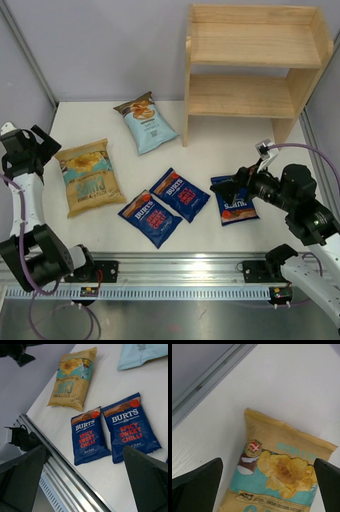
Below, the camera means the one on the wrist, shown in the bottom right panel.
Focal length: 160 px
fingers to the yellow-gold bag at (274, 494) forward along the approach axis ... 1.2 in
